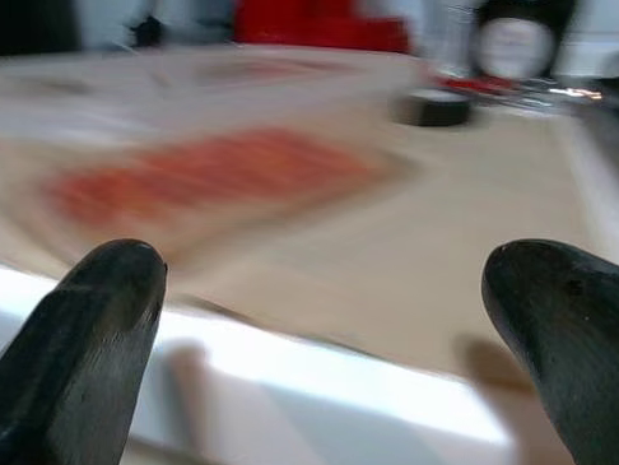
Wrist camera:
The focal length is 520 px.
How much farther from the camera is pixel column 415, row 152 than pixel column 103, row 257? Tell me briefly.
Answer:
by 8.7 in
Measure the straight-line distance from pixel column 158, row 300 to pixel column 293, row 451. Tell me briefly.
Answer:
Best guess: 2.3 in.
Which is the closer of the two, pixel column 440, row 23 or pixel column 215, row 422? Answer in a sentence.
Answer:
Pixel column 215, row 422 is closer.
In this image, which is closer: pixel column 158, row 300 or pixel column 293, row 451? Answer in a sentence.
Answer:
Pixel column 158, row 300 sits closer.
